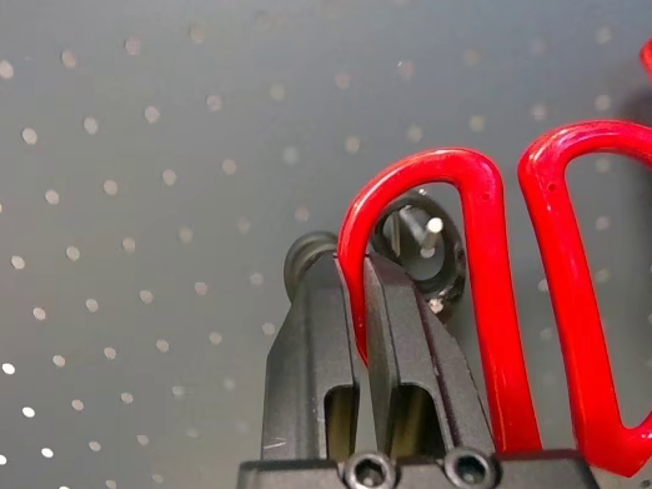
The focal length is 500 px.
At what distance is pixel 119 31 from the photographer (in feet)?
0.68

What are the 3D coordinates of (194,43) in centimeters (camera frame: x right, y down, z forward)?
(-5.4, -8.3, 20.4)

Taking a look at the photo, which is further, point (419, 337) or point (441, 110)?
point (441, 110)

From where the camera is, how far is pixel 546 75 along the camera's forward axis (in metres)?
0.19

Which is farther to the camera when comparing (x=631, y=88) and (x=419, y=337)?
(x=631, y=88)

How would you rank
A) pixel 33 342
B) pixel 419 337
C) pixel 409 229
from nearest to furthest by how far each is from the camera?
pixel 419 337, pixel 409 229, pixel 33 342

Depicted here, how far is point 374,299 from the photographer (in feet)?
0.36

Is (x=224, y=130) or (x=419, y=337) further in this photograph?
(x=224, y=130)

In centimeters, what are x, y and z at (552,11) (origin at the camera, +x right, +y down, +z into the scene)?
(8.5, -8.7, 18.4)

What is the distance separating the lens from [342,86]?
0.20 meters

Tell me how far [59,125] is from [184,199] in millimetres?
64

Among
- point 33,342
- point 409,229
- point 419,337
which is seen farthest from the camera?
point 33,342

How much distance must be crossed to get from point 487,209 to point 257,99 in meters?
0.12

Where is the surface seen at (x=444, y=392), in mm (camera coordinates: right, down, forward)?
(20, 25, 83)

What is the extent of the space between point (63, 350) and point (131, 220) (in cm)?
7.9

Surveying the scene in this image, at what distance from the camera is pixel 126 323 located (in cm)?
23.6

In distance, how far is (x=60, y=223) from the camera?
0.23 meters

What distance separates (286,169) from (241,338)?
81 millimetres

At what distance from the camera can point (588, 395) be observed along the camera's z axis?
0.351 feet

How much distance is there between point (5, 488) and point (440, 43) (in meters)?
0.32

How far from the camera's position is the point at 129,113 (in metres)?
0.21

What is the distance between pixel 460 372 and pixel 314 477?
0.125 ft

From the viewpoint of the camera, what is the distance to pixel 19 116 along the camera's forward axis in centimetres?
22.0
